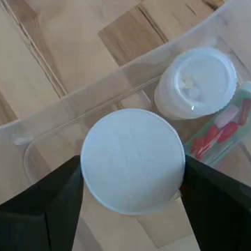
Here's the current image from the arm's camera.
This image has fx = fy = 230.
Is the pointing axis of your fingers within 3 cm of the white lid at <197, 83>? No
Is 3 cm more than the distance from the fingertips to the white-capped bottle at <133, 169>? Yes
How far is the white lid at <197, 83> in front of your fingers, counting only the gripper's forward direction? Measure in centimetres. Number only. 0.5
